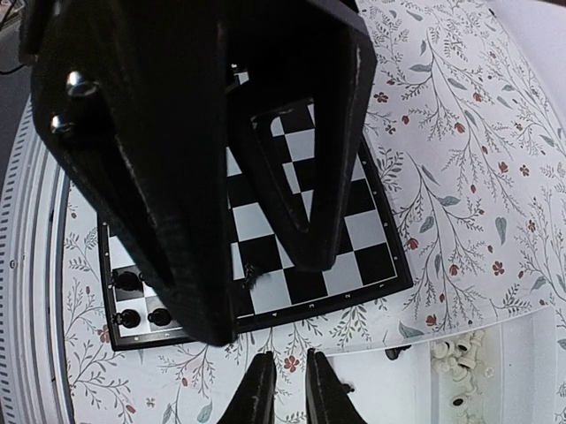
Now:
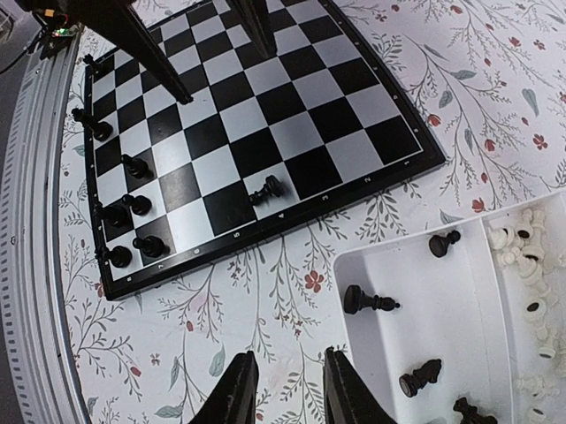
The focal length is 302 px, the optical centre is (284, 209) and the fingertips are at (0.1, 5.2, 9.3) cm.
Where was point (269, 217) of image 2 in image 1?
[264, 313]
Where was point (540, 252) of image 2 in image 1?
[472, 364]
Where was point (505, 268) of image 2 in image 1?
[441, 374]
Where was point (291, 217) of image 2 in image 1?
[282, 316]
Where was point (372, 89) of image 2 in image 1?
[368, 214]
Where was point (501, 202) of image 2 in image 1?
[451, 319]
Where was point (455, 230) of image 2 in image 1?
[407, 345]
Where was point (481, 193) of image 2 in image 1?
[436, 311]
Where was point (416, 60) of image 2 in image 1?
[412, 182]
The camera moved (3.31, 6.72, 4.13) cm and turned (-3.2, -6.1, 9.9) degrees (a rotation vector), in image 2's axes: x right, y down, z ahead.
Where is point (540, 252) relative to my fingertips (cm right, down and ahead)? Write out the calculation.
Same point in image 1: (472, 364)
Lens distortion: too large to triangulate
Depth by eye ≈ 16.3 cm
Right of the camera ≈ 18.6 cm
Down from the camera ≈ 3.1 cm
Offset = (right, down, depth) − fingertips = (18.6, 3.1, 16.3) − (0.1, 5.2, 9.3) = (18.5, -2.1, 7.0) cm
If I closed now, would that point be between the fingertips? no
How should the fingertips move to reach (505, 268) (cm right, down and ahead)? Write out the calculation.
Same point in image 1: (441, 374)
Lens distortion: too large to triangulate
Depth by eye ≈ 17.8 cm
Right of the camera ≈ 16.2 cm
Down from the camera ≈ 4.3 cm
Offset = (right, down, depth) − fingertips = (16.2, 4.3, 17.8) − (0.1, 5.2, 9.3) = (16.1, -0.9, 8.5) cm
If I closed now, would that point be between the fingertips? no
